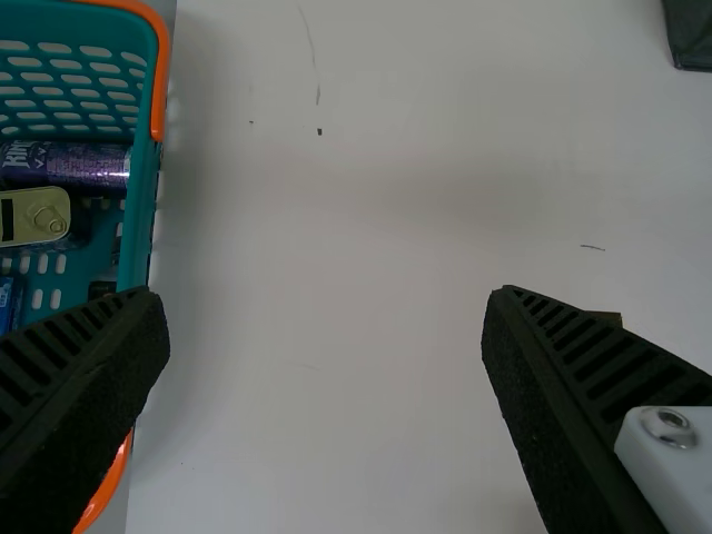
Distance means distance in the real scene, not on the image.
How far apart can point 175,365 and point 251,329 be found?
2.38 inches

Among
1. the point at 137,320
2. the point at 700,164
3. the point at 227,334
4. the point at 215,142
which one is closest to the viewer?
the point at 137,320

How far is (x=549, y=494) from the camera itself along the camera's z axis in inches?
3.01

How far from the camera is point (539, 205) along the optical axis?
38.3 centimetres

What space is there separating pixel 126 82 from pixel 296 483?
0.381m

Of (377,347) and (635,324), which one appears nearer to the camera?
(377,347)

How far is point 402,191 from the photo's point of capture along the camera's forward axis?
371 mm

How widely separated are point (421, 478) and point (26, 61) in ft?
1.584

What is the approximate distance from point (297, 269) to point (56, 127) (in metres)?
0.336

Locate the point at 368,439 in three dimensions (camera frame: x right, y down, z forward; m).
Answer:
(0.009, 0.133, 0.321)

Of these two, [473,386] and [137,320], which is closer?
[137,320]

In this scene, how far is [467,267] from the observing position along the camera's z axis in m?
0.362

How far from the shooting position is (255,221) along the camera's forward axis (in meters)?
0.350

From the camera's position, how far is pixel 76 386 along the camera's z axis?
2.98 inches

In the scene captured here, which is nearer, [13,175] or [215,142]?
[215,142]

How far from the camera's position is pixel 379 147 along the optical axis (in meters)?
0.378

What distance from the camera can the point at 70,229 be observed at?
1.386 feet

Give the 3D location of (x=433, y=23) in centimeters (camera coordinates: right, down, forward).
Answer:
(7.5, -22.8, 41.6)

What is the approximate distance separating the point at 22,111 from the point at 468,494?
0.547 metres

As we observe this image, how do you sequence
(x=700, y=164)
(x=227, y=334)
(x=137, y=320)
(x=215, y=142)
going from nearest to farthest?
(x=137, y=320) < (x=227, y=334) < (x=215, y=142) < (x=700, y=164)

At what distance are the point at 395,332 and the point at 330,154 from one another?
0.521 ft

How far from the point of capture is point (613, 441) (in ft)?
0.219

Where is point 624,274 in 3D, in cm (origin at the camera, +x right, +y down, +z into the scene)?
(23.6, 1.2, 37.8)
